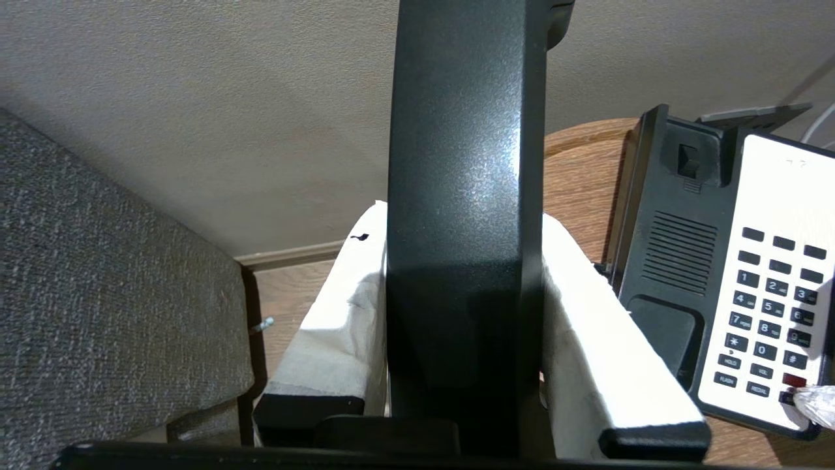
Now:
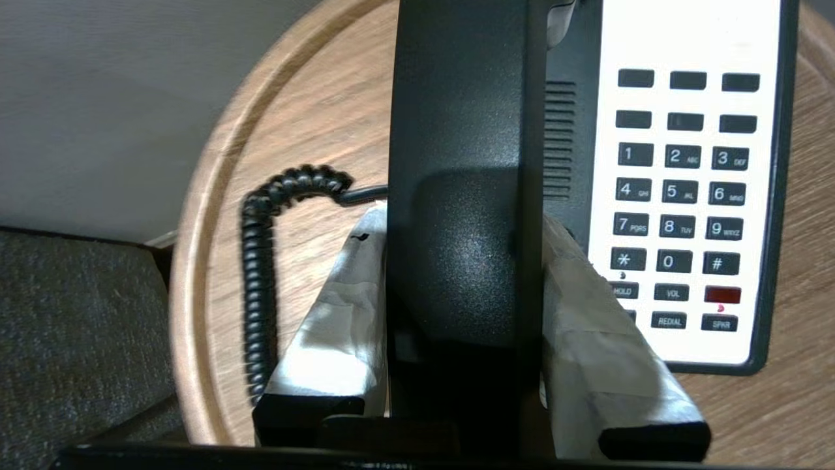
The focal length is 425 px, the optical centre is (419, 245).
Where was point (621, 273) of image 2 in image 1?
[730, 350]
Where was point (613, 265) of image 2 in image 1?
[726, 344]
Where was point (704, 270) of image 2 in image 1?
[784, 362]
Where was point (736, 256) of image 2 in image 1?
[805, 357]
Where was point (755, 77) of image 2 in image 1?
[823, 251]
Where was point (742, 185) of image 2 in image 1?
[812, 313]
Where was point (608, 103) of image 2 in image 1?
[735, 244]
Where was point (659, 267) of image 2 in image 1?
[755, 352]
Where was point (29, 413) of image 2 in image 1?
[169, 373]
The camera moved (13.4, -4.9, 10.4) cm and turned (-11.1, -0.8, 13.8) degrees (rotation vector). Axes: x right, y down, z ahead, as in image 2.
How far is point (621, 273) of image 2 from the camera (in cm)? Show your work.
Match in image 1: (730, 350)
Lens distortion: small
Without the rotation = (730, 350) rotated by (11.1, 0.8, -13.8) degrees = (742, 190)
Disparity in x = 742 − 621 = 121 px
Pixels from centre = 742 − 419 = 323 px
Depth = (focal length × move right − pixels from centre × move ahead) ÷ disparity = (425 × 13.4 − 323 × 10.4) ÷ 121 = (5695 − 3359.2) ÷ 121 = 2335.8 ÷ 121 = 19.3 cm
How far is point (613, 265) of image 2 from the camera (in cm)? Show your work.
Match in image 1: (726, 344)
Lens distortion: small
Without the rotation = (726, 344) rotated by (11.1, 0.8, -13.8) degrees = (737, 185)
Disparity in x = 737 − 613 = 124 px
Pixels from centre = 737 − 419 = 318 px
Depth = (focal length × move right − pixels from centre × move ahead) ÷ disparity = (425 × 13.4 − 318 × 10.4) ÷ 124 = (5695 − 3307.2) ÷ 124 = 2387.8 ÷ 124 = 19.3 cm
